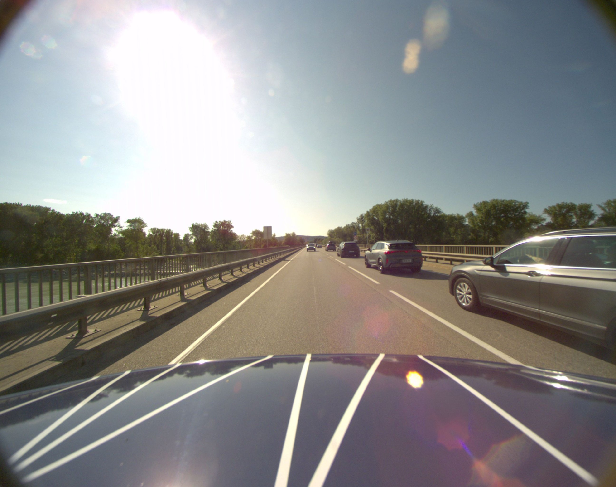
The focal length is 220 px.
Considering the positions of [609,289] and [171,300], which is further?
[171,300]

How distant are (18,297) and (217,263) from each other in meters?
7.55

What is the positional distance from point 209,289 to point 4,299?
14.7 feet

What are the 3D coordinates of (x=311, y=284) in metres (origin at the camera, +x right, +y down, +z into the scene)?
(0.08, 1.59, 8.84)

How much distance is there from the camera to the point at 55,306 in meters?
4.03

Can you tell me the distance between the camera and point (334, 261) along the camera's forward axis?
19412mm

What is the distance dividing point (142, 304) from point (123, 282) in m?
1.91

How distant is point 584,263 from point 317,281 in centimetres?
760

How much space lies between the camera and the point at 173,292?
17.1 ft

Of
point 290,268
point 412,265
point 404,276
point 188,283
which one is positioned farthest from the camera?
point 290,268

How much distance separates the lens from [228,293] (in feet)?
25.2

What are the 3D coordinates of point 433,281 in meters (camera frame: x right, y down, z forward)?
(4.96, 1.43, 8.66)

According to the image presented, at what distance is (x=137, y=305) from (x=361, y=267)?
11.9 meters

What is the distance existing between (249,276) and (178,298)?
4617 mm

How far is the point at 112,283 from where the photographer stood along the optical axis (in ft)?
17.0

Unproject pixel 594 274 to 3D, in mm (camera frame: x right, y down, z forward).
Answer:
(3436, 341, 2606)

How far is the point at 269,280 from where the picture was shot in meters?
10.1

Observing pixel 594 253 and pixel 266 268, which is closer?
pixel 594 253

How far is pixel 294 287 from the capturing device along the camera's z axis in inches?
334

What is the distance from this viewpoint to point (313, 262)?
1909cm

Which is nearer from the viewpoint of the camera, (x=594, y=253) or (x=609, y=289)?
(x=609, y=289)

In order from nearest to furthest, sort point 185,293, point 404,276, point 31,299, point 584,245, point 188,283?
point 584,245, point 31,299, point 188,283, point 185,293, point 404,276

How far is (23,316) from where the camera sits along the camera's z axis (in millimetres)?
3570
